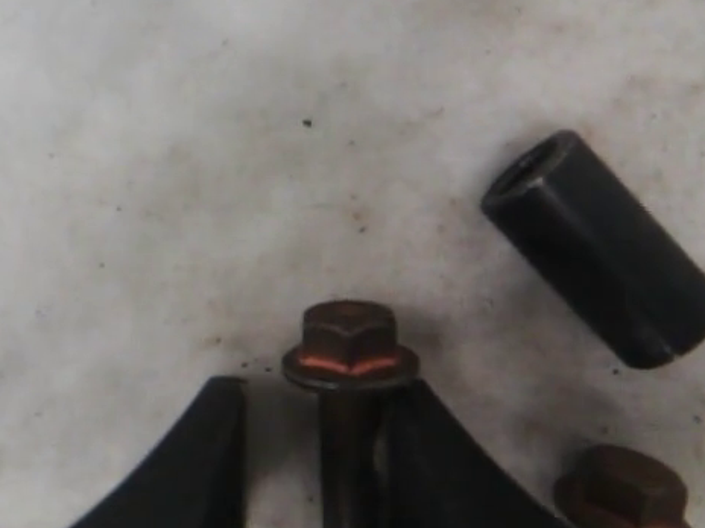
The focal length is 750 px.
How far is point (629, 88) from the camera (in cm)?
11.9
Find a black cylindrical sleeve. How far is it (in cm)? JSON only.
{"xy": [602, 251], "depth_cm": 10.7}
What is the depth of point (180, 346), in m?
0.122
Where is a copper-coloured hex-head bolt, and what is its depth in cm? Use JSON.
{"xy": [350, 477], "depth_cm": 11.2}
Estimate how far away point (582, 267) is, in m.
0.107
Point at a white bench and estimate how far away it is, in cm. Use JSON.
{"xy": [87, 114], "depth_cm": 11.9}
